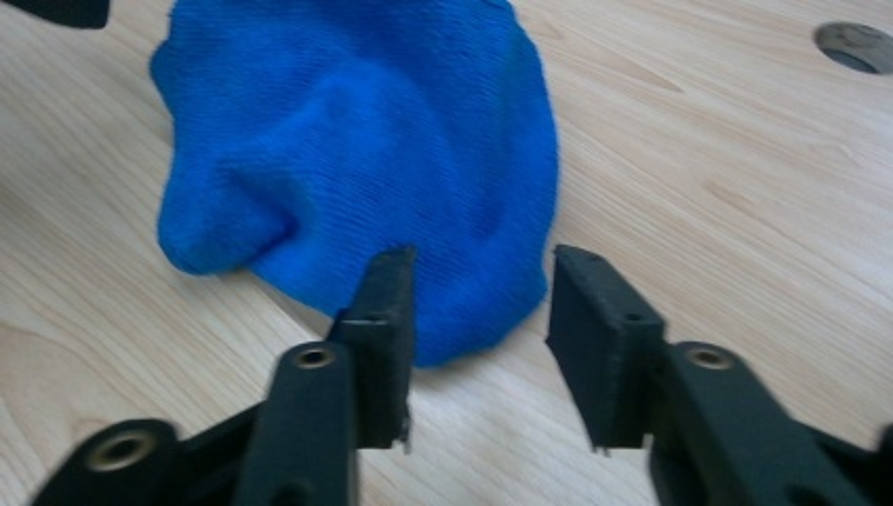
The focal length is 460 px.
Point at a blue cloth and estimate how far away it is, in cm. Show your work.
Location: (363, 127)
Edges: (169, 183), (554, 183)
Apparent span = 554 - 169 = 385 px
Actual span ≈ 13.4 cm
Distance from the camera = focal length · actual span / apparent span = 460 · 13.4 / 385 = 16.0 cm
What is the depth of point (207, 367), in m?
0.16
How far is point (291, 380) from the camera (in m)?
0.06
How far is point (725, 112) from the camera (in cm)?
22.7
